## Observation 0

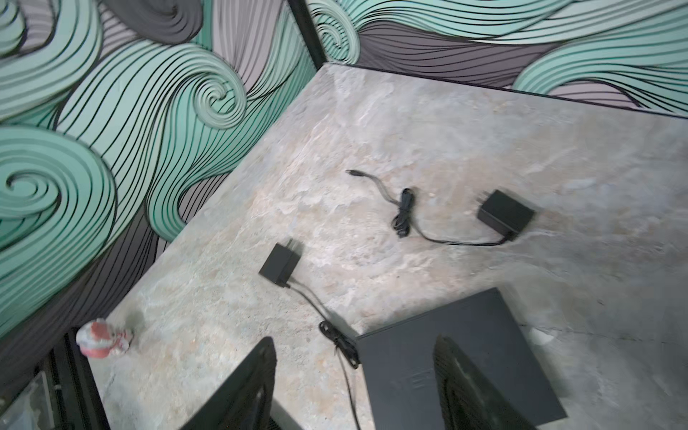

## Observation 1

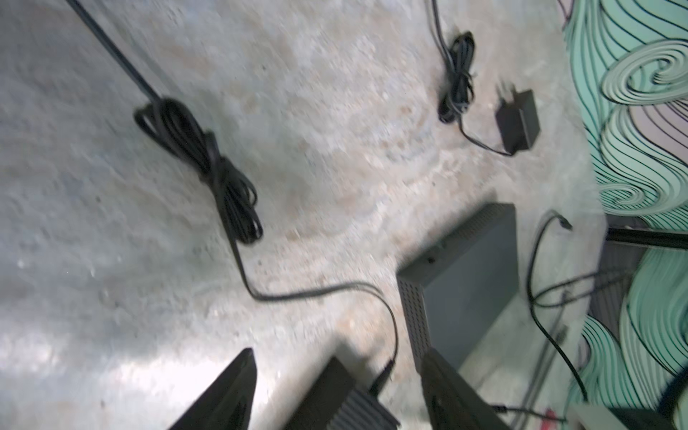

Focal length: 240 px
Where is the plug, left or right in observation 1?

right

